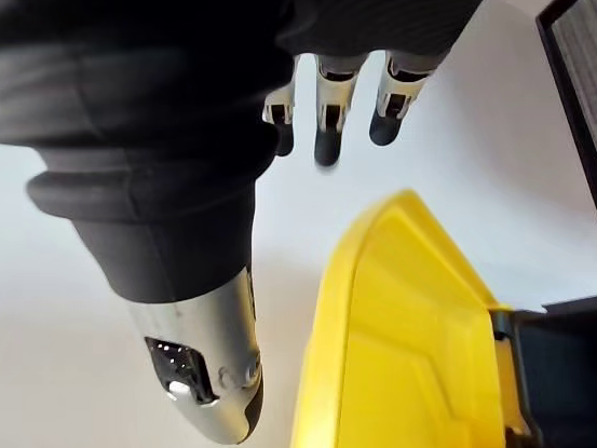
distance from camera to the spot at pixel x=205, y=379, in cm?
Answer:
Around 6.7 centimetres.
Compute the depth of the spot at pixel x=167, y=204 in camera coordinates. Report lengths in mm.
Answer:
The depth is 50 millimetres.
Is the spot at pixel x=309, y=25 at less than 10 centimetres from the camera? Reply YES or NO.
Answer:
YES.
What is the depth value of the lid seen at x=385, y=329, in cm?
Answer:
Looks like 15.3 centimetres.
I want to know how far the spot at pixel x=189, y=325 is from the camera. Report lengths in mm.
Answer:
Roughly 61 millimetres.
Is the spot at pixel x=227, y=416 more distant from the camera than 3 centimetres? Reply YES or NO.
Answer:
YES.
